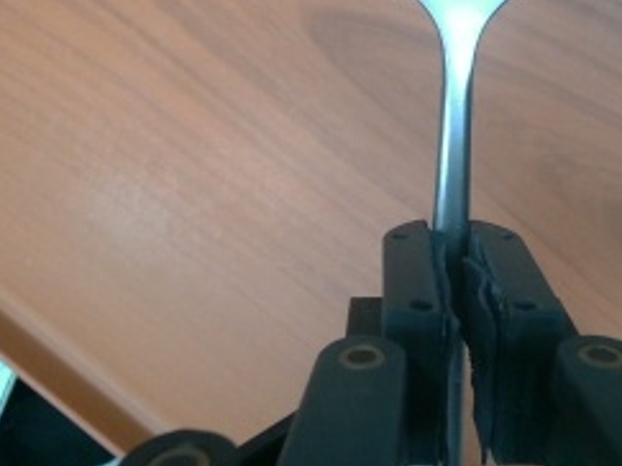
Prompt: Is the spot at (464, 57) farther from the camera than the spot at (592, 231)?
Response: No

Prompt: Depth estimate for the spot at (374, 203), please. Answer in inches. Number only.
Response: 6.3

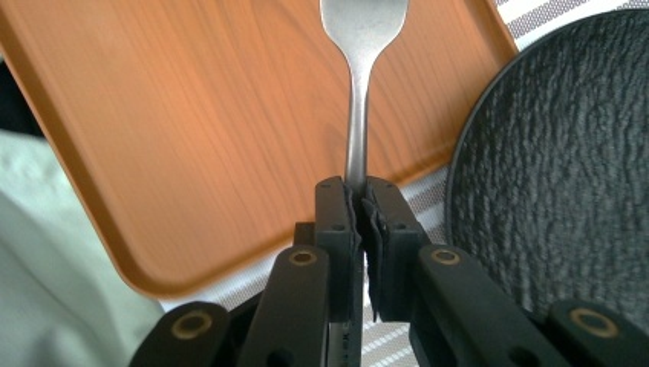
Prompt: Depth estimate for the spot at (464, 127), please. Answer in inches. Number only.
Response: 6.9

